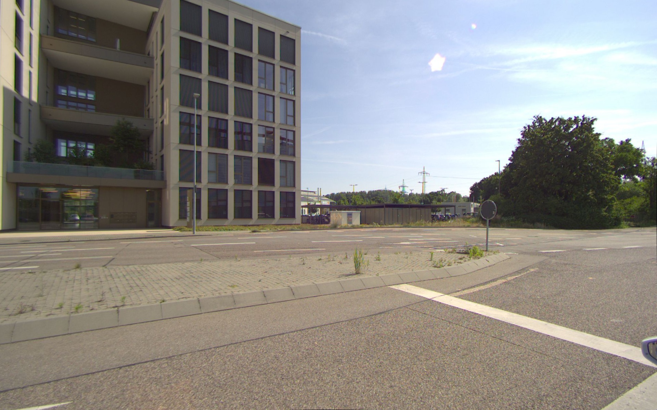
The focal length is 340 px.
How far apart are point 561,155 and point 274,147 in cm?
3548

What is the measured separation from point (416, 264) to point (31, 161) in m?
34.2

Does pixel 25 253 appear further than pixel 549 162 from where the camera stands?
No

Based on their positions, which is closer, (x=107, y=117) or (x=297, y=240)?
(x=297, y=240)

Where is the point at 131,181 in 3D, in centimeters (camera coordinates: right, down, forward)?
(-1861, -237, 3144)

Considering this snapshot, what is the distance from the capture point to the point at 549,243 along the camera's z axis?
49.1ft

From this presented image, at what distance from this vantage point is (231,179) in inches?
1394

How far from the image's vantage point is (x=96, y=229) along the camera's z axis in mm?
26213

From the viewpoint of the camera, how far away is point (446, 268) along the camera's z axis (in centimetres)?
780

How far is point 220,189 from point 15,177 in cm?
1585

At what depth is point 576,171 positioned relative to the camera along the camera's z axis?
1708 inches

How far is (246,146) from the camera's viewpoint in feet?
121

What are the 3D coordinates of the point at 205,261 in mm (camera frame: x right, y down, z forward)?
(-2891, 1208, 7770)

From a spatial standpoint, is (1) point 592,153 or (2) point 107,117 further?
(1) point 592,153

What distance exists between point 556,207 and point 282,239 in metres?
38.2

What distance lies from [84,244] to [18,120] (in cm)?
2494

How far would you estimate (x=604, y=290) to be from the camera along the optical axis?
614 centimetres

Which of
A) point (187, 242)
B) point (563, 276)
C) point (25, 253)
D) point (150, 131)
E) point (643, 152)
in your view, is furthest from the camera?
point (643, 152)

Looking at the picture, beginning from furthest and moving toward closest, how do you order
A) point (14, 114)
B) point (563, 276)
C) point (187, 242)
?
point (14, 114) > point (187, 242) > point (563, 276)

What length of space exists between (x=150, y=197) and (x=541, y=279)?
36.0 meters

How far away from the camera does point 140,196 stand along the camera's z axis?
3391cm

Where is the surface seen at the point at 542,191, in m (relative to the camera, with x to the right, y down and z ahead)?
(28.61, -2.15, 45.68)

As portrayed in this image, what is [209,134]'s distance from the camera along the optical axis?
1358 inches
